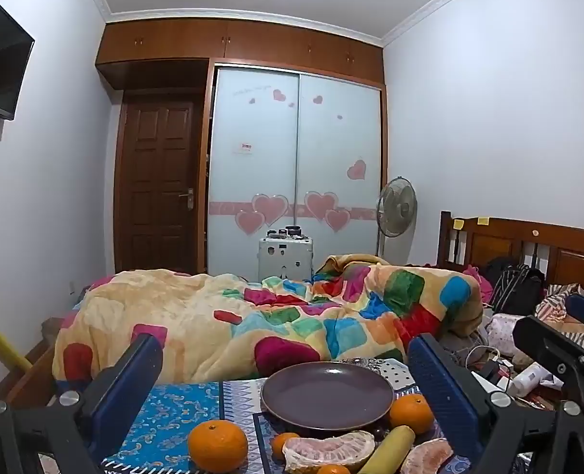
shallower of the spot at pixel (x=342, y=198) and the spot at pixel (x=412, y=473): the spot at pixel (x=412, y=473)
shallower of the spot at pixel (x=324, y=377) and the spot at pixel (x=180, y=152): the spot at pixel (x=324, y=377)
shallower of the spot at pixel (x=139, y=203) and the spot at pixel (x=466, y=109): the spot at pixel (x=466, y=109)
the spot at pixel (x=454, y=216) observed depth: 1.70 metres
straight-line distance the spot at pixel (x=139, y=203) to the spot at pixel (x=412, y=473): 2.89 metres
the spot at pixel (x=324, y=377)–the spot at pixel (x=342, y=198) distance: 2.08 metres
